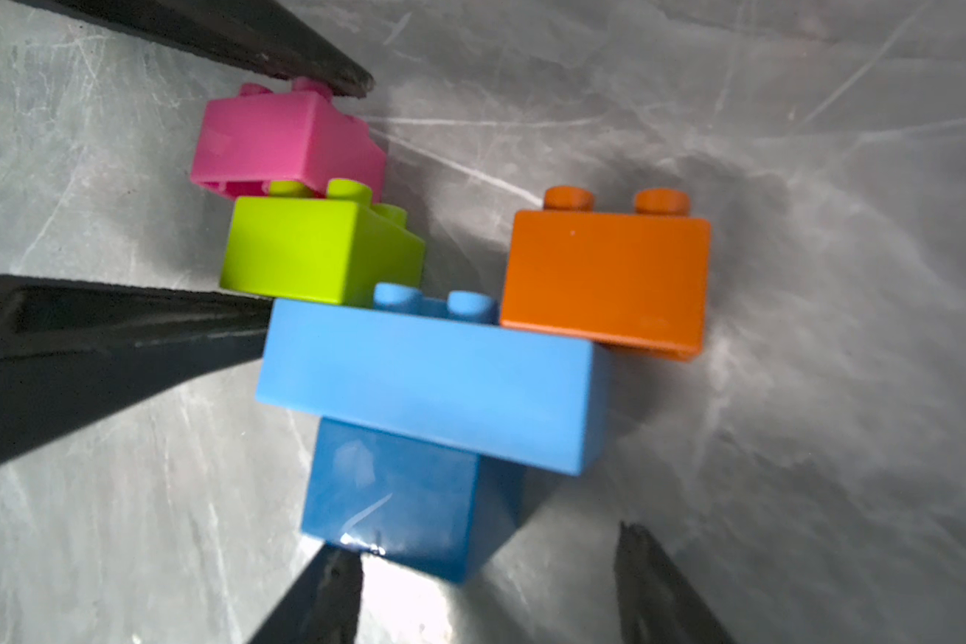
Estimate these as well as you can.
(1) How far above or below the gripper's pointing line does the long light-blue brick at (433, 395) sit in the in-hand camera? No need to be exact.
Solution: Up by 4 centimeters
(2) How far must the end effector travel sideways and vertically to aim directly at the tilted pink brick at (287, 149)? No need to be exact.
Solution: Left by 4 centimeters; up by 6 centimeters
(3) Which way and how far, horizontally and vertically, to line the fingers up with the orange brick at (605, 270)? No need to be exact.
Solution: Right by 2 centimeters; up by 5 centimeters
(4) whats the distance gripper tips -> the lime brick at (318, 248)
No need to be exact.
Solution: ~6 centimeters
(5) depth of the long light-blue brick at (433, 395)
No need to be exact.
Solution: ~8 centimeters
(6) Tell me which way, left or right, the TCP should go for the dark blue brick at (394, 501).
Solution: Left
(7) How far forward until the jaws are level with the tilted pink brick at (287, 149)? No need to be exact.
Solution: ~4 centimeters
